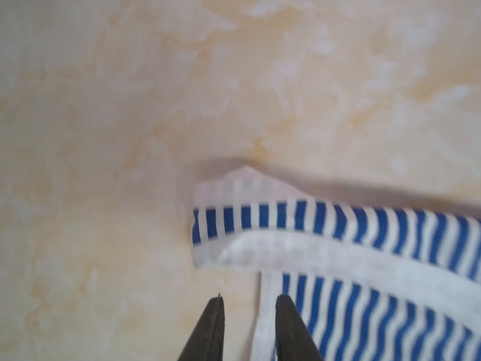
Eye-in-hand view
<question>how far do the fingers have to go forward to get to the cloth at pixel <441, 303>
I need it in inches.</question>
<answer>0.8 in</answer>
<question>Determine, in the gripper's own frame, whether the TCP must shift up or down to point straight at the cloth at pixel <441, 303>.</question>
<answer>down</answer>
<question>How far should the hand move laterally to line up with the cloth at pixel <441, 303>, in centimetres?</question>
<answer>right by 10.3 cm</answer>
